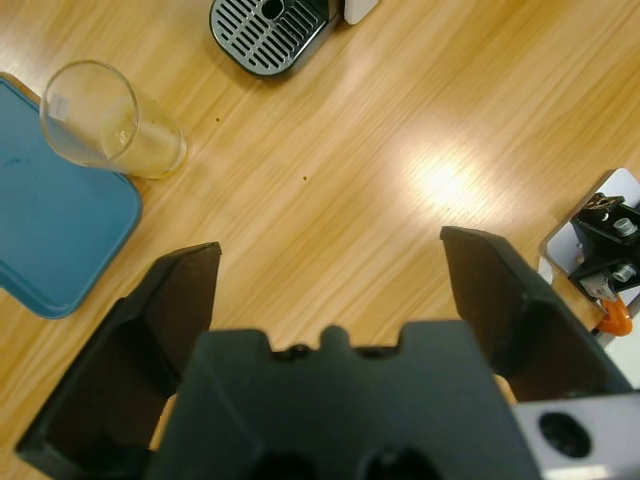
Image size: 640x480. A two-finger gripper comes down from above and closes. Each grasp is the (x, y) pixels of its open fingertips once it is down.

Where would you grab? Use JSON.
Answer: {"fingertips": [[86, 175], [124, 63]]}

